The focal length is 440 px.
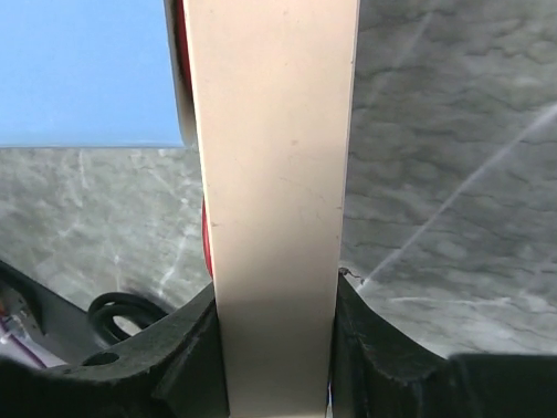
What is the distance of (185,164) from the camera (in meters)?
0.196

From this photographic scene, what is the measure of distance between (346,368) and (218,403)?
43 millimetres

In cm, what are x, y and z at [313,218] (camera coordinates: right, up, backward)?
(0.7, -0.2, -8.8)

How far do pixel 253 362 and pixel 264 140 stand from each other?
0.060 meters

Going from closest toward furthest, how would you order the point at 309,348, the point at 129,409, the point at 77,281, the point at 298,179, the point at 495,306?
the point at 129,409 < the point at 298,179 < the point at 309,348 < the point at 495,306 < the point at 77,281

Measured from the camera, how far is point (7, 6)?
78 mm

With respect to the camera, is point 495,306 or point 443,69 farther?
point 495,306

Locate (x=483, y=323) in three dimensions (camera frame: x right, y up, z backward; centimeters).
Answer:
(7.6, -4.3, -15.7)

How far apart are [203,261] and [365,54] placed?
14.3 cm

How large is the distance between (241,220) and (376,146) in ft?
0.227

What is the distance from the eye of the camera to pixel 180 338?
87 millimetres

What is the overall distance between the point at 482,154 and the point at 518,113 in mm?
15

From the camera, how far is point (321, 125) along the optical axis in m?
0.078

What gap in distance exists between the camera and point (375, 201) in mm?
153

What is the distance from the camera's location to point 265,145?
0.080m

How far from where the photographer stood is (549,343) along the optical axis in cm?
14.6

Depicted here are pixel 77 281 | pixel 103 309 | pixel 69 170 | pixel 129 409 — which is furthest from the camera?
pixel 77 281

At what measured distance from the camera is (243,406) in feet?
0.392

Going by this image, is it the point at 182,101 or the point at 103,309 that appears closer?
the point at 182,101

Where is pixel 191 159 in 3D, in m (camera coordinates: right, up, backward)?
(-0.038, 0.021, -0.192)

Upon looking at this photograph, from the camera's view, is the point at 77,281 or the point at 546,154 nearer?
the point at 546,154

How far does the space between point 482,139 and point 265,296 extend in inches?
3.01

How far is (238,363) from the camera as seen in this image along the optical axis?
111 mm
